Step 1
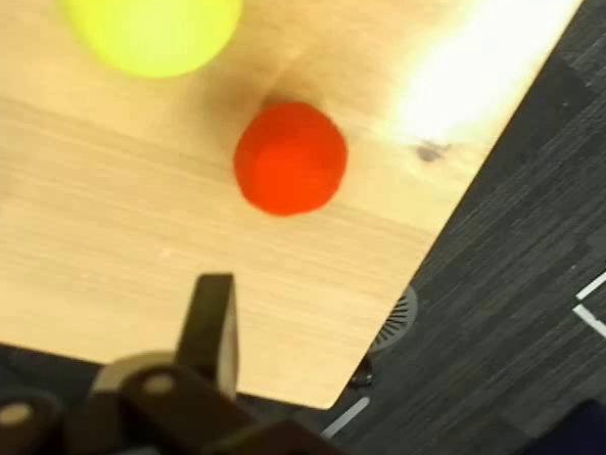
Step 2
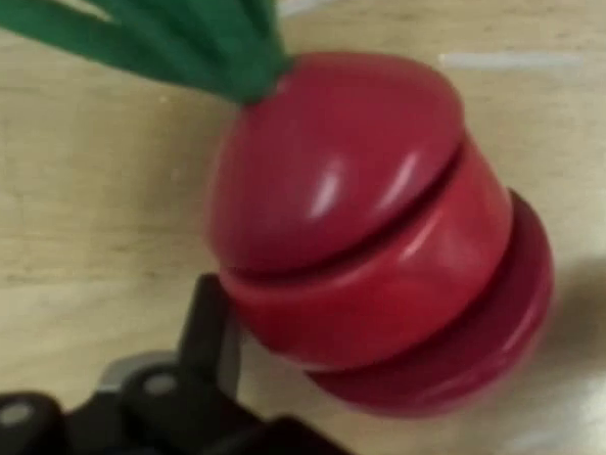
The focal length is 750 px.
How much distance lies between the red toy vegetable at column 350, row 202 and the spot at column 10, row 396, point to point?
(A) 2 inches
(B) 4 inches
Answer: A
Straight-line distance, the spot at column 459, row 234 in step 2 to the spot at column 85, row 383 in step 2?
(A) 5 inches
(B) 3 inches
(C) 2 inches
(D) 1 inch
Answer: B
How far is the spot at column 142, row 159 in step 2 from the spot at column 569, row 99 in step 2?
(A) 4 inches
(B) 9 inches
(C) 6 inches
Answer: A
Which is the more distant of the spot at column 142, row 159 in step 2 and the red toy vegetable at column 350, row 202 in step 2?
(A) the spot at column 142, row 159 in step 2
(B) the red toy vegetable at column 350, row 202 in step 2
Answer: A
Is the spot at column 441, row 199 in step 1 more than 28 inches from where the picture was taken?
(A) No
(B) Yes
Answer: A
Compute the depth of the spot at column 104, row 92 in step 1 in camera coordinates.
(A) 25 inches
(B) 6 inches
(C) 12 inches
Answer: C
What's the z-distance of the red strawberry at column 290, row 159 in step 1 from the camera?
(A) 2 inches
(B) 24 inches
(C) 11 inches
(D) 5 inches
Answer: C
